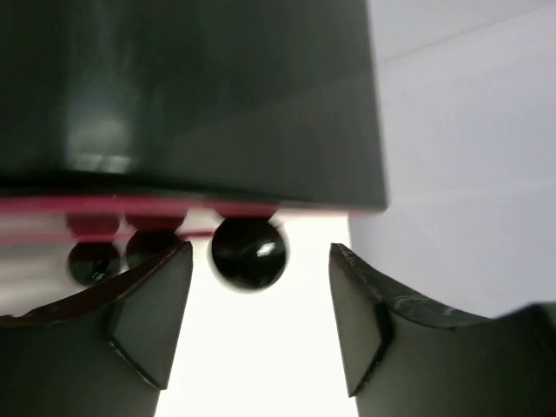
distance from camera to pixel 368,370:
8.8 cm
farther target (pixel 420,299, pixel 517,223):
pixel 517,223
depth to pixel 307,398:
41.2 cm
